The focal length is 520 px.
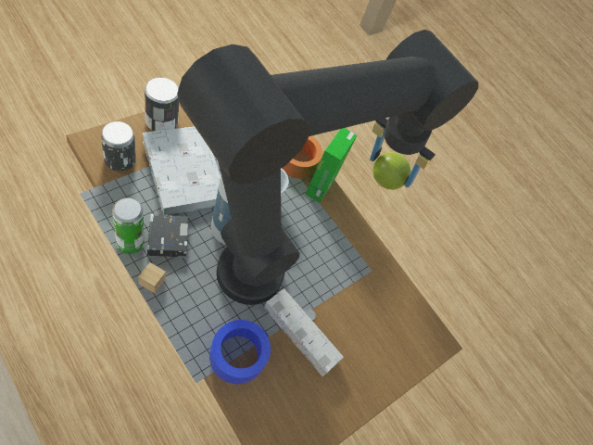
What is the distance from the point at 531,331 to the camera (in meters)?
2.286

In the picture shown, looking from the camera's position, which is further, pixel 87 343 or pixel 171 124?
pixel 87 343

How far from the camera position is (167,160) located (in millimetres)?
1160

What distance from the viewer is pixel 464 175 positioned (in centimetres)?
266.7

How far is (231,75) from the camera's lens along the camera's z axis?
555 mm

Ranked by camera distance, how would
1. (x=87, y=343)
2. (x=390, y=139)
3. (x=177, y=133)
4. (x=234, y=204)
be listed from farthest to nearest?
1. (x=87, y=343)
2. (x=177, y=133)
3. (x=390, y=139)
4. (x=234, y=204)

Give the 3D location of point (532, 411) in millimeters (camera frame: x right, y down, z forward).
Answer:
(958, 766, 2096)

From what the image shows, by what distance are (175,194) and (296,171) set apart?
0.286 meters

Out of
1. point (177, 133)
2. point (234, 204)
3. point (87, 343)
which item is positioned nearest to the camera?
point (234, 204)

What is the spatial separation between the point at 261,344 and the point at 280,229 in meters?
0.237

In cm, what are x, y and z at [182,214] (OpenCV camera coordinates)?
(-24.6, -1.7, 113.8)

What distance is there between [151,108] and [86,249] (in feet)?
3.406

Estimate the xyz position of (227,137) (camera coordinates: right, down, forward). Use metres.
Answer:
(-0.071, -0.088, 0.546)

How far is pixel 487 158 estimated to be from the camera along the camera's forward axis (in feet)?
9.092

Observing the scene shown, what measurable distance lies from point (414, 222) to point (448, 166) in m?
0.435

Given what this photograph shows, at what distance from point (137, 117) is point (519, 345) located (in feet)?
6.031

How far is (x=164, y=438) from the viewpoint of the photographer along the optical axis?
68.93 inches

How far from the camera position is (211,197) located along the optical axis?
1138 millimetres

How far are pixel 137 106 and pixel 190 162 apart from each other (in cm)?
138.7

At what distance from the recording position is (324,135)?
258.1cm

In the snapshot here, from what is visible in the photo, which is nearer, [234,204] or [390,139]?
[234,204]

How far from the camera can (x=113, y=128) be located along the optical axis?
109.4cm
